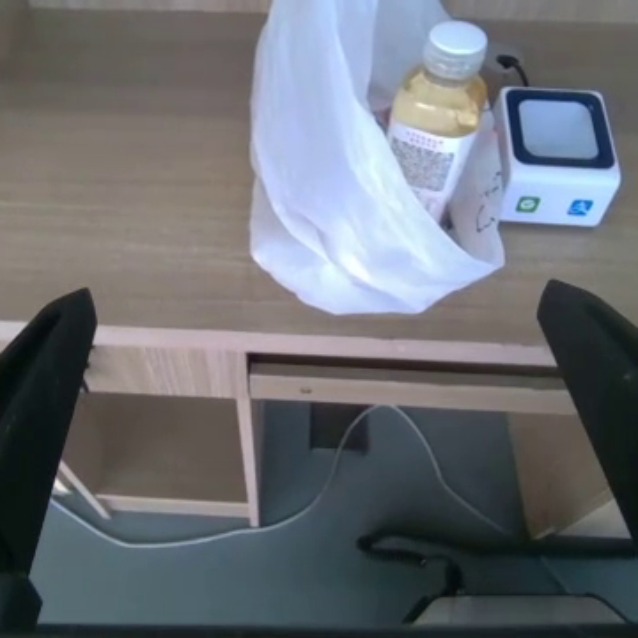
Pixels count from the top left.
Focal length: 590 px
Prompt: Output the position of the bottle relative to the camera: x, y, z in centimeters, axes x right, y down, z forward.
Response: [12.3, -15.4, 37.9]

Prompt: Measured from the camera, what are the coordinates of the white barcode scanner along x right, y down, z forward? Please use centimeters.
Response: [25.0, -17.2, 48.8]

